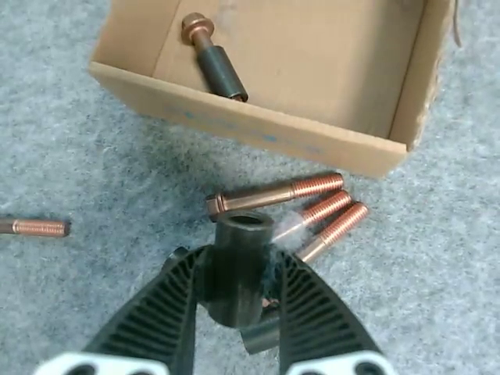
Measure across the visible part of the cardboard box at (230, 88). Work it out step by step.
Physical size ≈ 15.3 cm
Opposite edges: (108, 88), (433, 88)
Size in pixels = 433 - 108 = 325 px
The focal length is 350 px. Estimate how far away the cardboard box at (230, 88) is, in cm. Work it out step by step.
Depth = focal length · physical size / size in pixels = 350 · 15.3 / 325 = 16.5 cm
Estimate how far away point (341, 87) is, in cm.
20.0
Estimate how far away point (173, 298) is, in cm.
9.7
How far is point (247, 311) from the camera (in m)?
0.12
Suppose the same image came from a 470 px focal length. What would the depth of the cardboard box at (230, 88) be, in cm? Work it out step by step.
Depth = focal length · physical size / size in pixels = 470 · 15.3 / 325 = 22.1 cm
